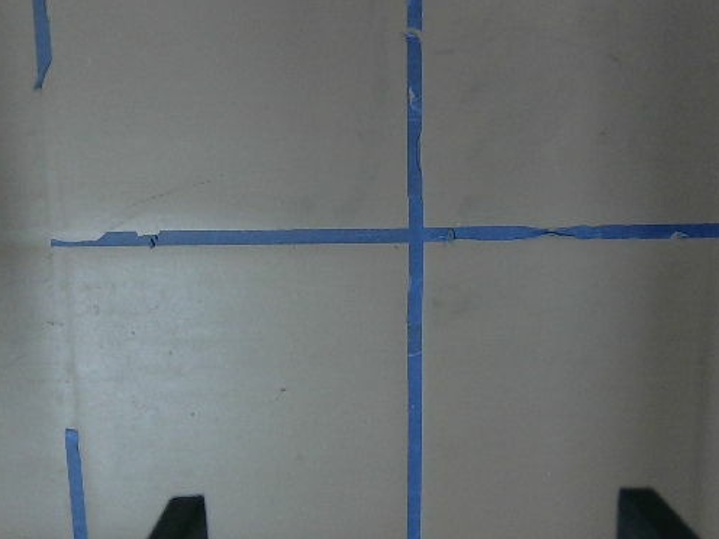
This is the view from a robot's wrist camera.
Operator: What's the depth to pixel (76,205)?
Robot: Somewhere near 0.456 m.
Operator: Tell me the distance from the viewpoint to pixel (134,418).
Robot: Around 0.482 m.
Operator: Give me the direct distance from pixel (134,418) to pixel (574,78).
Robot: Looks like 0.384 m.
Operator: Estimate the camera's range to pixel (660,428).
Robot: 0.479 m from the camera.
